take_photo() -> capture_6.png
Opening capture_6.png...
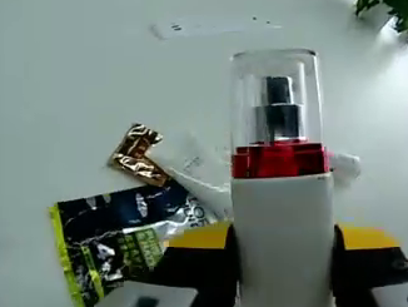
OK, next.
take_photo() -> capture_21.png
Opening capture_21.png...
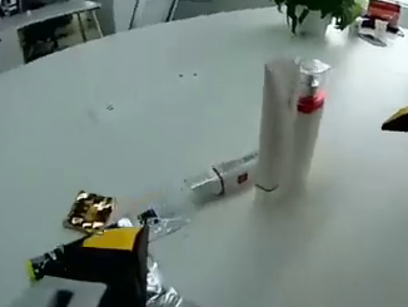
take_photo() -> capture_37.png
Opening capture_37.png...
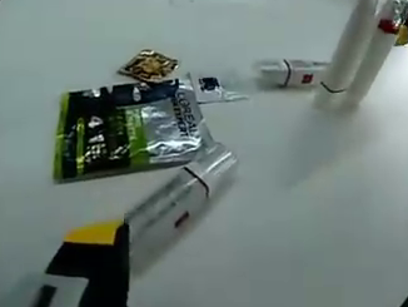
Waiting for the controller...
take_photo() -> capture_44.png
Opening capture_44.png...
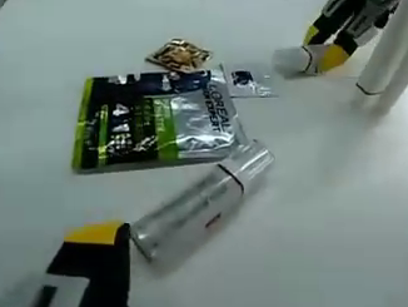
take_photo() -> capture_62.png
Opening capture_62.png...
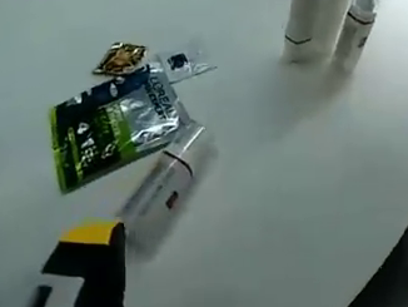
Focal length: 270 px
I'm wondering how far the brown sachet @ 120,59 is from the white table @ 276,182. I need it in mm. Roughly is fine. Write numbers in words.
Two hundred fifty-seven millimetres.

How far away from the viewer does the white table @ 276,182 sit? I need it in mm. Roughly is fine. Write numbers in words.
Two hundred thirty-five millimetres.

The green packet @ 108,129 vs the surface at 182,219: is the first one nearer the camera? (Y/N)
N.

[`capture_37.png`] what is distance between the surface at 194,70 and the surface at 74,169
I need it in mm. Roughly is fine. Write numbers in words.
One hundred ninety-nine millimetres.

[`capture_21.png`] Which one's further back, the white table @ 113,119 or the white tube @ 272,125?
The white table.

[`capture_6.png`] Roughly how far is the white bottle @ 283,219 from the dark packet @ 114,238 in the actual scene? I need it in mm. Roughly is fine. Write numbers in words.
One hundred eighty-eight millimetres.

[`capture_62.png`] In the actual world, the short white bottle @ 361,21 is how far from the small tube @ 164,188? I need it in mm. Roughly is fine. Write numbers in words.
Two hundred sixty-two millimetres.

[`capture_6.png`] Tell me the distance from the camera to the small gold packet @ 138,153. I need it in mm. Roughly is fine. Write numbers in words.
Two hundred eighty-six millimetres.

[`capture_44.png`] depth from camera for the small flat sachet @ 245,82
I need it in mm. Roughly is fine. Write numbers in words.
Two hundred ninety-eight millimetres.

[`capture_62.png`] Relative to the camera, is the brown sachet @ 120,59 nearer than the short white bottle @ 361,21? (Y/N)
N.

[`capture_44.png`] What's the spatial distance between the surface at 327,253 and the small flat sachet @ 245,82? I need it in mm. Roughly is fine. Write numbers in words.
Two hundred seven millimetres.

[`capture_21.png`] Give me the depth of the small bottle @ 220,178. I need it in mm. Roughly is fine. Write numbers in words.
Three hundred thirty millimetres.

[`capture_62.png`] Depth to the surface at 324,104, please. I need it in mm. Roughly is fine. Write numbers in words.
Two hundred seventy-three millimetres.

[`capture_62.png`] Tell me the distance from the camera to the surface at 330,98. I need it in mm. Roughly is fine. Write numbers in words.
Two hundred seventy-seven millimetres.

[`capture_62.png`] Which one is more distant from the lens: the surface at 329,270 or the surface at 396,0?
The surface at 396,0.

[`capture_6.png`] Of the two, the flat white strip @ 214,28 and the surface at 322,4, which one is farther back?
The surface at 322,4.

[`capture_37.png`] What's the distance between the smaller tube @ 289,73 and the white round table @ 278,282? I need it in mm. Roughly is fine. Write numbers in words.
Two hundred fifty-one millimetres.

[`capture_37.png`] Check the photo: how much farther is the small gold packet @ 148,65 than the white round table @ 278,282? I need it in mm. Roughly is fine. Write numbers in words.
One hundred fifty millimetres.

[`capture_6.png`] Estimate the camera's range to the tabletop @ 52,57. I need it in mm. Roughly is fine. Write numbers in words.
Three hundred thirty millimetres.

